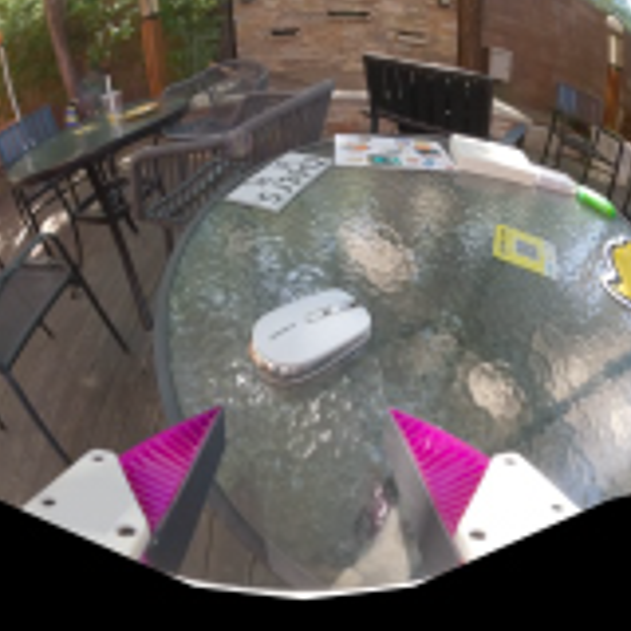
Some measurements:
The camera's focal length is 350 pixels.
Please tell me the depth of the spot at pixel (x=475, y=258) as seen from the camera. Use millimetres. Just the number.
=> 353
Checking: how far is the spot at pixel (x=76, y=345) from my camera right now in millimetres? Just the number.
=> 1189
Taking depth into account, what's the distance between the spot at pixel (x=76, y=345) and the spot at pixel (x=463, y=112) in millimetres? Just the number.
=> 1683
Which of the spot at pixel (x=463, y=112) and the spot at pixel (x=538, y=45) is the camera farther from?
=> spot at pixel (x=538, y=45)
